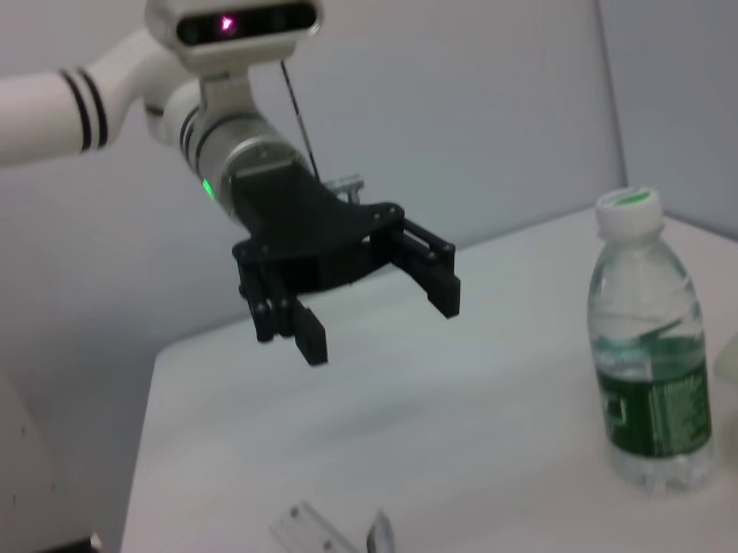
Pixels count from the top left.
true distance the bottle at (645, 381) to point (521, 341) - 0.236m
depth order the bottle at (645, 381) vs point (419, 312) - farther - Point (419, 312)
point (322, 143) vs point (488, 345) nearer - Point (488, 345)
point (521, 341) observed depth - 0.619m
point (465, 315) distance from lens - 0.695m
